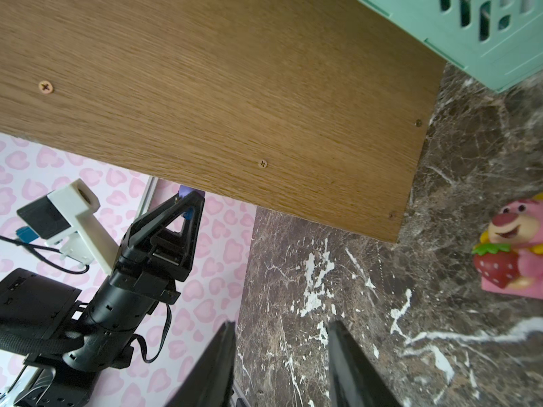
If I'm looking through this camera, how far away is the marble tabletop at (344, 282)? Approximately 315 mm.
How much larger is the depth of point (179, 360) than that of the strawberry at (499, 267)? Approximately 619 mm.
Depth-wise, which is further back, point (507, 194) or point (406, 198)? Point (406, 198).
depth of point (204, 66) Approximately 180 mm.
